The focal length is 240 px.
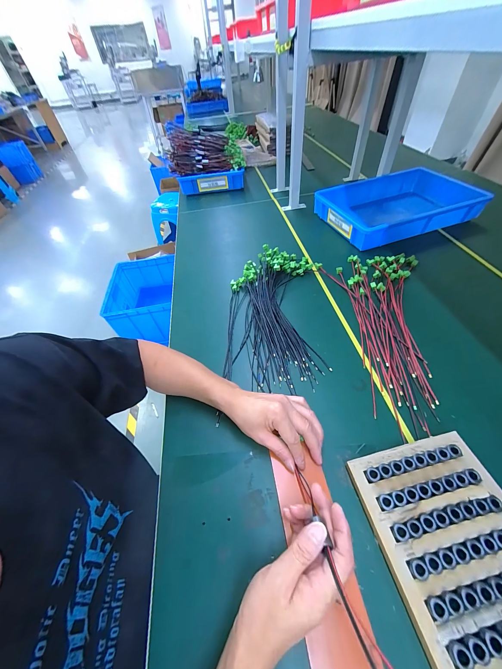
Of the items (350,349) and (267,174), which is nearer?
(350,349)

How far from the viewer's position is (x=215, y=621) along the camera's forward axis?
0.265 metres

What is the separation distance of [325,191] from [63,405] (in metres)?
0.911

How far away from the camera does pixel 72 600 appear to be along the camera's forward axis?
0.725 feet

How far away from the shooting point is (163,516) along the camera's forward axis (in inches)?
13.57

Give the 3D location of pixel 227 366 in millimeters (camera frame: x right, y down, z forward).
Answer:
(-46, 64, 480)

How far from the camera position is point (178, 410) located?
429 millimetres

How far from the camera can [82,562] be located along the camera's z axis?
0.236m

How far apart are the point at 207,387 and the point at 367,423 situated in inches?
10.70

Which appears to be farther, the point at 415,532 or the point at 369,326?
the point at 369,326

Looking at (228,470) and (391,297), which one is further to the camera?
(391,297)

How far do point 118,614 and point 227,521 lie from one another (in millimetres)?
146

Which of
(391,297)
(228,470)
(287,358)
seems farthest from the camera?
(391,297)

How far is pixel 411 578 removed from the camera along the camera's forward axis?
0.269m

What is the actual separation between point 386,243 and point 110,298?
1.054m

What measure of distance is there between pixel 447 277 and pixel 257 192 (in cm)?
72.2

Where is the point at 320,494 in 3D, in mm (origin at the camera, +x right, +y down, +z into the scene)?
(81, 188, 285)

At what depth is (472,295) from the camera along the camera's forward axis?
1.860 feet

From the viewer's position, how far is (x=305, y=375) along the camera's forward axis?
1.523ft

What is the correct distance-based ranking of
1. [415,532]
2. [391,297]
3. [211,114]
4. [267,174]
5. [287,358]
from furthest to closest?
[211,114] > [267,174] > [391,297] > [287,358] > [415,532]

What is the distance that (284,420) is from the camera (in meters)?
0.346

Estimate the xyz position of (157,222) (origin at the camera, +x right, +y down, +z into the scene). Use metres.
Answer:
(-0.626, -0.754, 1.626)

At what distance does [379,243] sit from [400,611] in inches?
29.16
